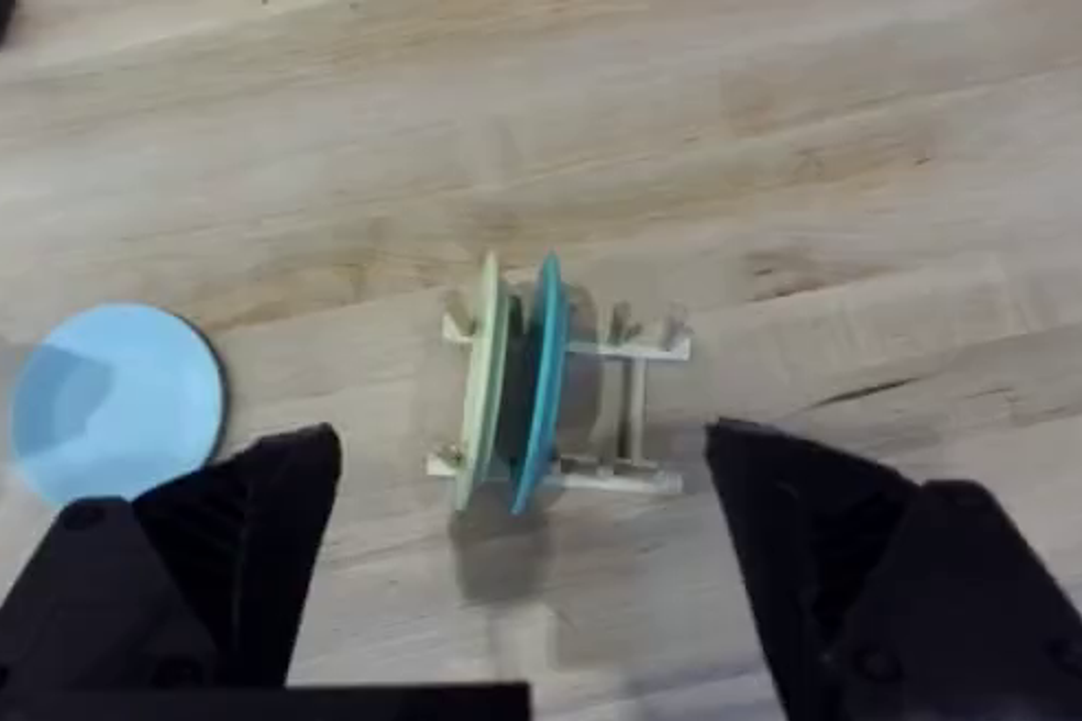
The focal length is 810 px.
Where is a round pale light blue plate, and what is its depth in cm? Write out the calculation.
Position in the image: (119, 392)
Endpoints: (13, 412), (220, 390)
Size in the image = sqrt((220 - 13)^2 + (412 - 390)^2) = 208 px
Physical size ≈ 11.4 cm
Depth = focal length * physical size / size in the image = 810 * 11.4 / 208 = 44.4 cm
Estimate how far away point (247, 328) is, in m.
0.434
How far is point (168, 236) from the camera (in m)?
0.447
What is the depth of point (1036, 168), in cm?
42.3
